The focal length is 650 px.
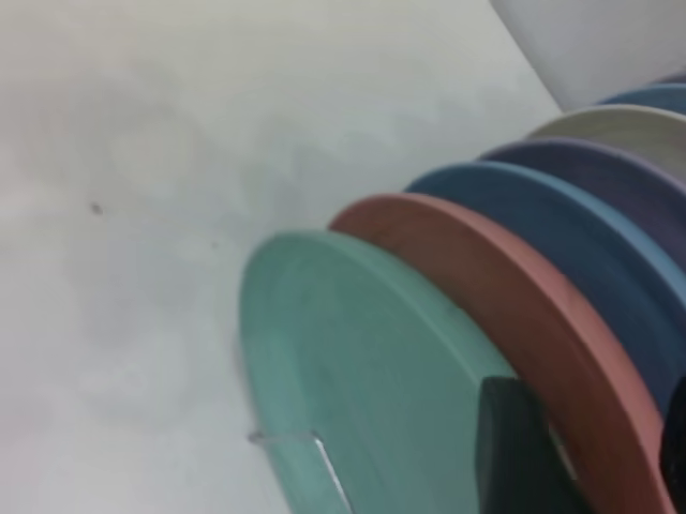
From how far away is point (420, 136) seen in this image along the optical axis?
0.440 metres

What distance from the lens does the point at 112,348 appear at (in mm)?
340

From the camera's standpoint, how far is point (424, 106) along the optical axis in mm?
451

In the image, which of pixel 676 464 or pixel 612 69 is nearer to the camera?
pixel 676 464

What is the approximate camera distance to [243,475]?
33.3 centimetres

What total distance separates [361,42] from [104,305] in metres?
0.251

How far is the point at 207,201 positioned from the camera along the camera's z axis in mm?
383

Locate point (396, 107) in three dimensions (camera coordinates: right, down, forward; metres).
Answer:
(0.040, -0.106, 0.444)

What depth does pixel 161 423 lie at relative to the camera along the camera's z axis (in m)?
0.332

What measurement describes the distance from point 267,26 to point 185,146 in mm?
111

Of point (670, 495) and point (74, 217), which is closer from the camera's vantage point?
point (670, 495)

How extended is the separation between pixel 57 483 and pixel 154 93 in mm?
228

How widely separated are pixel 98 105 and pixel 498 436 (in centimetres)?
35.3

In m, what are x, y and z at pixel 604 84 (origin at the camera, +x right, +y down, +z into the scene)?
(0.203, -0.136, 0.500)

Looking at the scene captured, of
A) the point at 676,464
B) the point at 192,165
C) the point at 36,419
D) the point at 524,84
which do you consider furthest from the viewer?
the point at 524,84

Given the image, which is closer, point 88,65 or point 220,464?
point 220,464

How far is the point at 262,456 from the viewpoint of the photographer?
33.7 cm

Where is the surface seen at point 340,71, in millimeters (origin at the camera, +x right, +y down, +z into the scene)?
(2, -130, 443)

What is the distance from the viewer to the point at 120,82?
0.398 meters

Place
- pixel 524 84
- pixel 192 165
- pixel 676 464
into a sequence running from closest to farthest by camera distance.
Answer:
pixel 676 464
pixel 192 165
pixel 524 84

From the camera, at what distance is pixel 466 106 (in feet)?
1.513

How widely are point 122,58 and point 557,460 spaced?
1.256ft

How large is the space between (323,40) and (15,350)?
276 millimetres
